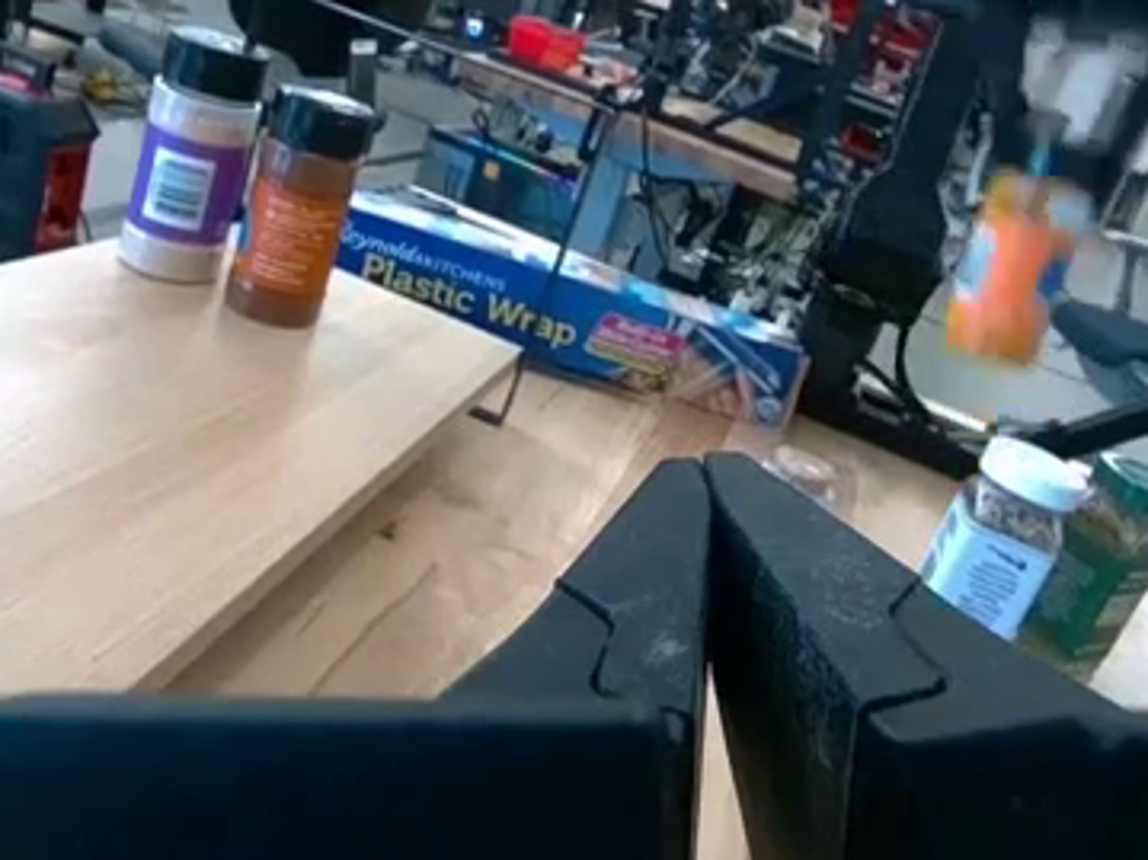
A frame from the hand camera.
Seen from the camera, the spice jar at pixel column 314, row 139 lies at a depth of 18 inches.
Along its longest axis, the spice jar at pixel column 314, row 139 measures 4 inches.
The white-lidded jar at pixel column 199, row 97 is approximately 2 inches in width.
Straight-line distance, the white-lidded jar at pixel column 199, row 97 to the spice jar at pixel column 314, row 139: 2 inches.
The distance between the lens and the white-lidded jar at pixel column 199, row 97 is 18 inches.
